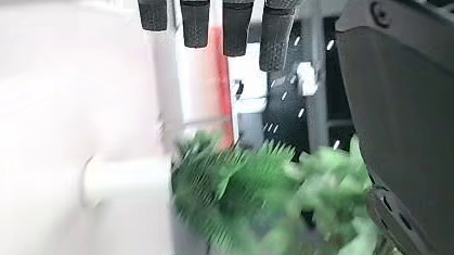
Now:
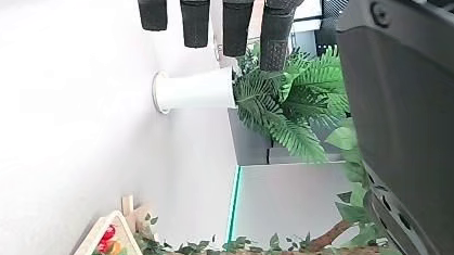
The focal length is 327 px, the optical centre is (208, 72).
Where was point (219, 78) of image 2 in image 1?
[156, 169]
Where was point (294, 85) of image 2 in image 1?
[230, 182]
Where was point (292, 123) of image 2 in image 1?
[227, 221]
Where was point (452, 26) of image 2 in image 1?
on the gripper
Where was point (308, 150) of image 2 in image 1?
[238, 253]
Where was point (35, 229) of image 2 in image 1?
out of view
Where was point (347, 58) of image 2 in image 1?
on the gripper
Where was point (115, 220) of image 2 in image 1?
out of view
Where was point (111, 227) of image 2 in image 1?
out of view
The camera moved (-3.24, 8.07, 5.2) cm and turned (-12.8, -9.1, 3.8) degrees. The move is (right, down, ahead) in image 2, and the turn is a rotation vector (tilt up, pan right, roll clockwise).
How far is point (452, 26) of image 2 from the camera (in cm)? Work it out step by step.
Same point in image 1: it moves with the camera, so can't triangulate
Depth ~ 5.3 cm
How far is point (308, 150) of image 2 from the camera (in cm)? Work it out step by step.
Same point in image 1: (238, 253)
Lens distortion: small
Without the rotation = (238, 253) rotated by (12.8, 9.1, -3.8) degrees = (296, 167)
Parallax in y = 167 - 150 = 17 px
Pixels from centre = 167 - 72 = 95 px
Depth = (focal length * move down - pixels from centre * move ahead) / parallax = (327 * 8.07 - 95 * 5.2) / 17 = (2638.89 - 494) / 17 = 2144.89 / 17 = 126.2 cm
